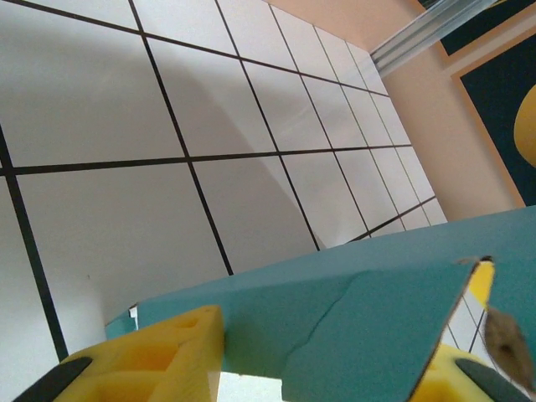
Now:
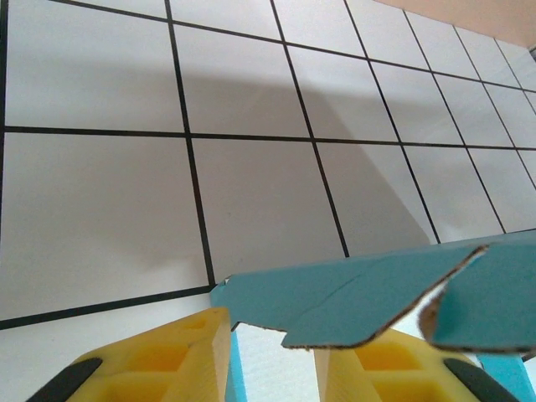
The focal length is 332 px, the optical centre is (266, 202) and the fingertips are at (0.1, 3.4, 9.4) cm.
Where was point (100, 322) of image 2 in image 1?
out of view
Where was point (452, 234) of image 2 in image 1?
[332, 238]
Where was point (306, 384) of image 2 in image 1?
out of view
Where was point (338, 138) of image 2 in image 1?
[217, 154]
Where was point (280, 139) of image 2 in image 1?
[151, 162]
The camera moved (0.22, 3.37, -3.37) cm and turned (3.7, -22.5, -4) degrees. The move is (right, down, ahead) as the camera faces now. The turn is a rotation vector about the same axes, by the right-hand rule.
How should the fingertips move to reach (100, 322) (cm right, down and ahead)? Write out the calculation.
Match in image 1: out of view, so can't triangulate
Depth by eye ≈ 15.9 cm
Right of the camera ≈ -8.1 cm
Down from the camera ≈ 5.8 cm
From the fingertips = (right, down, depth) - fingertips = (-8.1, 5.8, 15.9) - (0.1, 3.4, 9.4) = (-8.2, 2.4, 6.5) cm
Would closing now pinch that exact spot? no
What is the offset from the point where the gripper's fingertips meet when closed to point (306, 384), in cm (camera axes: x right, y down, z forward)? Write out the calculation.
Match in image 1: out of view, so can't triangulate
Depth by eye ≈ 18.8 cm
Right of the camera = (x - centre x) * depth / focal length = (306 - 266) * 18.8 / 332 = 2.3 cm
Down from the camera = (y - centre y) * depth / focal length = (384 - 202) * 18.8 / 332 = 10.3 cm
From the fingertips = (right, down, depth) - fingertips = (2.3, 10.3, 18.8) - (0.1, 3.4, 9.4) = (2.2, 6.9, 9.4) cm
Would closing now pinch that exact spot? no
